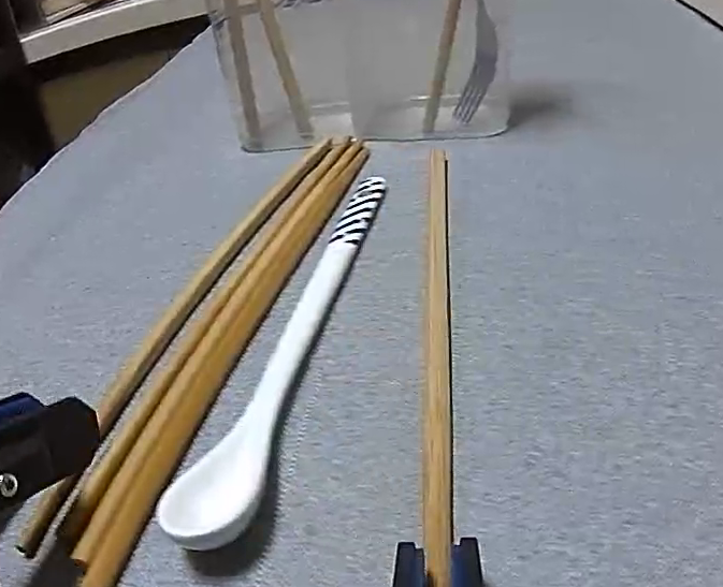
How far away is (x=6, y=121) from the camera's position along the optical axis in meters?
0.832

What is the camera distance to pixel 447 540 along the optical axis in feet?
0.426

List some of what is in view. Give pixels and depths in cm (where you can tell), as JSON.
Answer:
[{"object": "clear plastic container", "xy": [349, 2]}, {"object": "single chopstick", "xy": [435, 346], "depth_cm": 18.7}, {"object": "striped handle", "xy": [274, 399], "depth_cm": 17.0}]

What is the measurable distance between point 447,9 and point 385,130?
0.069m

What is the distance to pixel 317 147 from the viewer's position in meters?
0.324

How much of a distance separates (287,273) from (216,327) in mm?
39

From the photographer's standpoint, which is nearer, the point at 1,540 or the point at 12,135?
the point at 1,540

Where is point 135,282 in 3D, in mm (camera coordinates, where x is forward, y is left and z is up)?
(249, 88, 6)

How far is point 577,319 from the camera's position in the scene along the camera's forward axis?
188 millimetres

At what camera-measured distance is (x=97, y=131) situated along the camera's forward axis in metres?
0.456

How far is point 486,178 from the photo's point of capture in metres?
0.273

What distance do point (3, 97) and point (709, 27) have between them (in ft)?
2.810

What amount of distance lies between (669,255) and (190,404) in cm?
16.1

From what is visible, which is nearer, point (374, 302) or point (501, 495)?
point (501, 495)

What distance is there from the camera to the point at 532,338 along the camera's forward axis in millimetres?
184

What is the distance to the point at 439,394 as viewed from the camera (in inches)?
6.69

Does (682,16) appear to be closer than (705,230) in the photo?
No

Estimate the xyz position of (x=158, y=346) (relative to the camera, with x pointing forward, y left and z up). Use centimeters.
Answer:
(20.9, 6.7, -1.6)
